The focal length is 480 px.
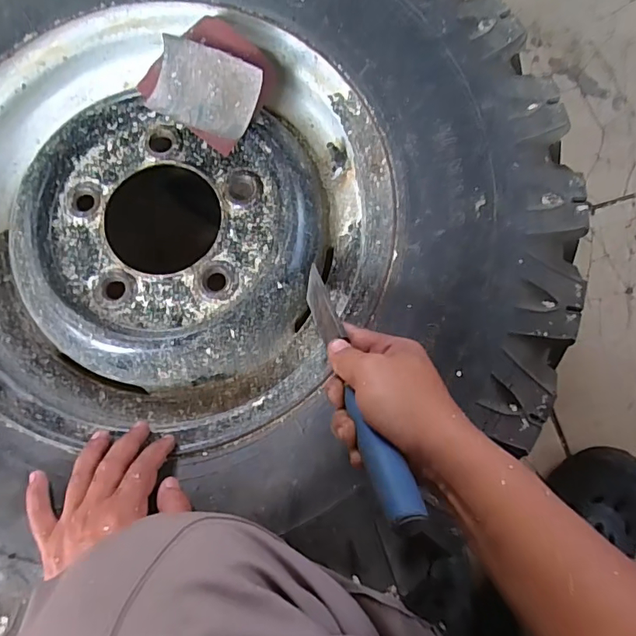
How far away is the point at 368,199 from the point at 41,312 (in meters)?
0.326

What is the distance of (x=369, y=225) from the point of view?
456mm

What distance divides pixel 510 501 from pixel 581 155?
558 mm

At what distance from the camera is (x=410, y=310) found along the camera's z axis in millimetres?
407

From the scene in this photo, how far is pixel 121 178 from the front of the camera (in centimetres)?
48.3

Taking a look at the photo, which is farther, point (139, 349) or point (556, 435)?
point (556, 435)

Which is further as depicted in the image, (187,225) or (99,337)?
(187,225)

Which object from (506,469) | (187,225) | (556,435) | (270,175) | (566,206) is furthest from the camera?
(187,225)

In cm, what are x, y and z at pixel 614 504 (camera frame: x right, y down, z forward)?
(32.4, 20.3, 52.5)

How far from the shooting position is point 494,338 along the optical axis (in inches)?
15.40

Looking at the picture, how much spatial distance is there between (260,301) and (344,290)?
0.086m

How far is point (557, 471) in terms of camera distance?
0.565 m

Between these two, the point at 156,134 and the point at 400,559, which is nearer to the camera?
the point at 400,559

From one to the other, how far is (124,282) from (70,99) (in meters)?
0.221

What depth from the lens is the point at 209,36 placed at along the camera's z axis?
463mm

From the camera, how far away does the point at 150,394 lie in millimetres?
465

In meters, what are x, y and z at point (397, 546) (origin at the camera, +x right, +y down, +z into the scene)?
(0.063, 0.182, 0.383)

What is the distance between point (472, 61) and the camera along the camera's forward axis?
0.441 metres

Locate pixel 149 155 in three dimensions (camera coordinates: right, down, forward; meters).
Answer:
(-0.170, -0.163, 0.485)

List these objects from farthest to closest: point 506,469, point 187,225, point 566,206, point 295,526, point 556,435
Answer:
1. point 187,225
2. point 556,435
3. point 566,206
4. point 295,526
5. point 506,469

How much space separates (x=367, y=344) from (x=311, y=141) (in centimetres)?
26.3

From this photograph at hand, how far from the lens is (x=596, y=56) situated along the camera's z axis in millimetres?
670

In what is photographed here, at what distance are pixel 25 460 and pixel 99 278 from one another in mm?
172
